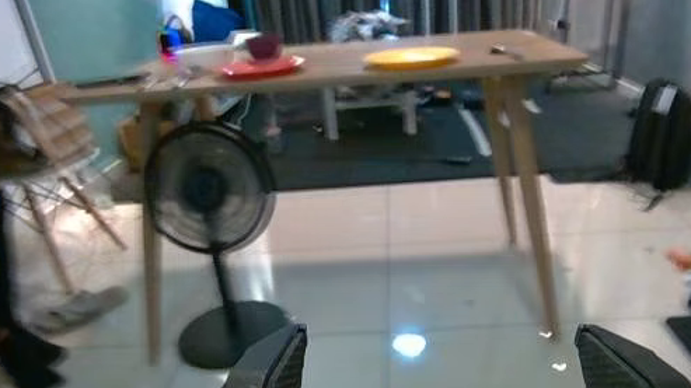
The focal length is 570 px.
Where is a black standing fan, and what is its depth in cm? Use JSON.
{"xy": [215, 215], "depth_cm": 127.8}
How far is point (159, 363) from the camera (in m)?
1.37
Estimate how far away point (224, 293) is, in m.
1.40
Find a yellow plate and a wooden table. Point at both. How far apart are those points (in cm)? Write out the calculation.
Yellow plate: at (411, 56), depth ≈ 108.6 cm
Wooden table: at (520, 59), depth ≈ 105.6 cm
Offset in the image plane ≈ 20.3 cm
Depth offset = 108.6 − 105.6 = 3.0 cm
Straight-line distance = √(offset in the image plane² + depth offset²) = √(20.3² + 3.0²) = 20.5 cm
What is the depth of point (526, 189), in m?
1.21
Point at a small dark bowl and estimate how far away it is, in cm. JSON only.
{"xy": [265, 44], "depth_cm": 122.5}
